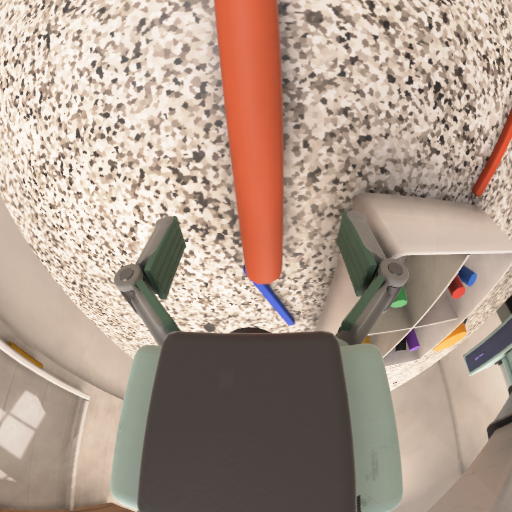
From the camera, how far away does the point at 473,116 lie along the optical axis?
0.097 metres

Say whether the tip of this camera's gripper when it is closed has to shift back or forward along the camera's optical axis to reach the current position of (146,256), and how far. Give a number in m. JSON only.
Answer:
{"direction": "back", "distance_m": 0.032}

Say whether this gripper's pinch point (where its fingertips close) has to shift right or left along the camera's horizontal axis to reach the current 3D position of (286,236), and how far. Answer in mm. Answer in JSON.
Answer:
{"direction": "right", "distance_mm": 23}

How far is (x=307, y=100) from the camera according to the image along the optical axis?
116mm

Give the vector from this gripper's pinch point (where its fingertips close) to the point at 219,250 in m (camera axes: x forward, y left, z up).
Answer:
(0.069, 0.035, -0.012)

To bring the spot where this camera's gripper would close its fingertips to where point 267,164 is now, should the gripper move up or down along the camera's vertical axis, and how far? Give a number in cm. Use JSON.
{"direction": "up", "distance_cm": 3.3}

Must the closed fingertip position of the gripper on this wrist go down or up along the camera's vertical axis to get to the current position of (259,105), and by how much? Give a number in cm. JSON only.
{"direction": "up", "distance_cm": 5.6}

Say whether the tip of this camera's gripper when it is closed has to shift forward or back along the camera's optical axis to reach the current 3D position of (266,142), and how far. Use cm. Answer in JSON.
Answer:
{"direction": "back", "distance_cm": 2.6}

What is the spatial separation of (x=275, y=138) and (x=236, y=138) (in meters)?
0.021

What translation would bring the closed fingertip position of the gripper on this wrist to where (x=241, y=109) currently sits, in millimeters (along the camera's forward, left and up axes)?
(-38, 10, 55)

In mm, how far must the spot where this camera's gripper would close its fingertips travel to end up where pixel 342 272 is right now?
98

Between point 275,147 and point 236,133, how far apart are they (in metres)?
0.022

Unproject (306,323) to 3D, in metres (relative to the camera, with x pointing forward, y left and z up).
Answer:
(0.295, -0.068, -0.091)

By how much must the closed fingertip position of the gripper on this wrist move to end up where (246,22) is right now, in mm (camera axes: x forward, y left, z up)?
(-71, 7, 88)

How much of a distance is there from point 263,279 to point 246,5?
18.2 centimetres

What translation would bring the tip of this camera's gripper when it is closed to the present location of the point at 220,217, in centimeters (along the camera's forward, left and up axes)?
(4.4, 3.1, 1.4)

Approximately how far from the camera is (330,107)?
11.7 cm

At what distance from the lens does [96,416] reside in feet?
3.150

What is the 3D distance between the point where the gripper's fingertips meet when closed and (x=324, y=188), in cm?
6.3

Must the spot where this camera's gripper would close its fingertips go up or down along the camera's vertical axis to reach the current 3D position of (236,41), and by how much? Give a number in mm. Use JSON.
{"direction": "up", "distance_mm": 81}
